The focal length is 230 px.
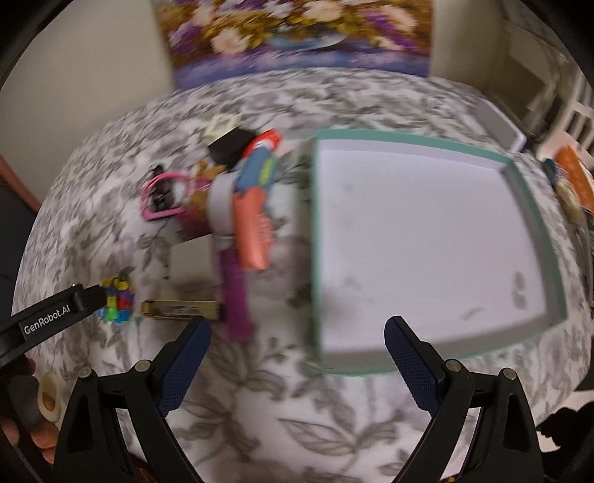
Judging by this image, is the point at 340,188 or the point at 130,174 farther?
the point at 130,174

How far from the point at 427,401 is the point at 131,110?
779 millimetres

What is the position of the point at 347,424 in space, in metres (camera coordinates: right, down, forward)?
(0.039, 0.126, 0.133)

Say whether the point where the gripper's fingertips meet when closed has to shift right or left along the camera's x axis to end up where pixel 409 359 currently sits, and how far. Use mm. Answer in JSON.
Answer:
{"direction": "right", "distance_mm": 46}

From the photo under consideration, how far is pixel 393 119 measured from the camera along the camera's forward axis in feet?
0.862

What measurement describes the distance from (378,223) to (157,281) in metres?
0.220

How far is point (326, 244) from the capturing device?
7.59 inches

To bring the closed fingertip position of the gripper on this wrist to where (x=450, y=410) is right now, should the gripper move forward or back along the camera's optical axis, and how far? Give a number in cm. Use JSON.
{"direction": "back", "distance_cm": 8.6}

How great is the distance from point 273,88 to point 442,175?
1.020ft

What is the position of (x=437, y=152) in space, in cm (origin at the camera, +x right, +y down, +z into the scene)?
(17.2, -12.5, 21.8)

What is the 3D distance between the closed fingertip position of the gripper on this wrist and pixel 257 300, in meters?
0.061

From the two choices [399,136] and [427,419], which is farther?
[399,136]

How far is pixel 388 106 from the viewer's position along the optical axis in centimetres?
27.8

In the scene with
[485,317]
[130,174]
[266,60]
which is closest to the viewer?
[485,317]

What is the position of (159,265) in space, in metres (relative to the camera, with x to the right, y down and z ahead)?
(-0.140, 0.010, 0.204)

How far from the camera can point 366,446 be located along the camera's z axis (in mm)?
123

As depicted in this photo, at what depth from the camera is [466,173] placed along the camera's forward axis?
0.698ft

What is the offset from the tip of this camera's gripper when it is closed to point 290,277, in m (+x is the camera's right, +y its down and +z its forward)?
(-0.005, -0.019, 0.058)

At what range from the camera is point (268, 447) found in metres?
0.129

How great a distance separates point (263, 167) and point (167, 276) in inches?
5.49

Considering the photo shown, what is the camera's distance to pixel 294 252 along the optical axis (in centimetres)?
19.6

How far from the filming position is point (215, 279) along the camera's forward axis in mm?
175

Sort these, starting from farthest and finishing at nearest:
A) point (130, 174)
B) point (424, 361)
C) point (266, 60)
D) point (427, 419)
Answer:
point (266, 60) → point (130, 174) → point (427, 419) → point (424, 361)

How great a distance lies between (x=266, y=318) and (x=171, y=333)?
0.091m

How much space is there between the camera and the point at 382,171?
0.723 feet

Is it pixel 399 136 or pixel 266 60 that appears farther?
pixel 266 60

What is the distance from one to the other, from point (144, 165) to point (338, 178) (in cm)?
29.3
